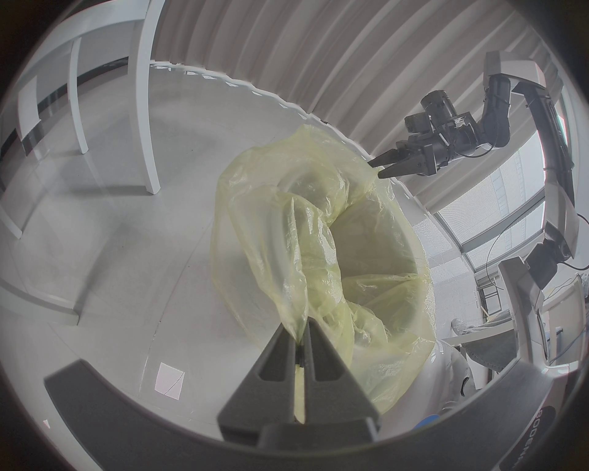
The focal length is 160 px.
Estimate how far from the lens pixel (247, 141) is. (Unit: meters) Leave out the unit.
0.544
Can you tell me which is farther away, pixel (240, 371) or pixel (184, 199)?
pixel (184, 199)
Tell me the distance between pixel (199, 201) and pixel (240, 371). (Unit: meters) Leave out the unit.
0.378
What depth does the camera see pixel (177, 249) at in meters? Leave out the unit.
0.279
Need depth of pixel (328, 121) from the camera. (Unit: meters) Leave out the unit.
1.053
